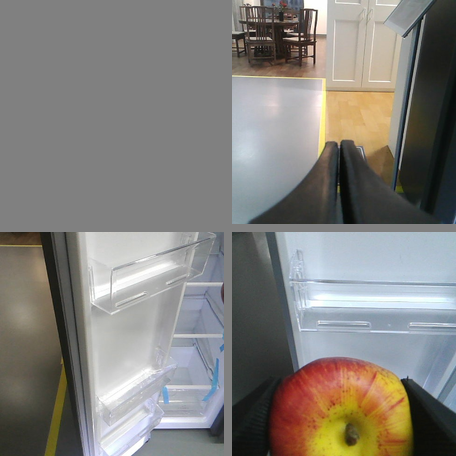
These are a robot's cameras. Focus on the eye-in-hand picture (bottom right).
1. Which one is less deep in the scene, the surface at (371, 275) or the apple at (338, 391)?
apple at (338, 391)
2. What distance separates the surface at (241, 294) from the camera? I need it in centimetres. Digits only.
185
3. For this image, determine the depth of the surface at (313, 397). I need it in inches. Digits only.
4
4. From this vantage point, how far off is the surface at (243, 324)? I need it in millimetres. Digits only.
1654
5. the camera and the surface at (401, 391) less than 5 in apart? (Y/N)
Y
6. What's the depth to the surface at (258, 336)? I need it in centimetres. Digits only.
158
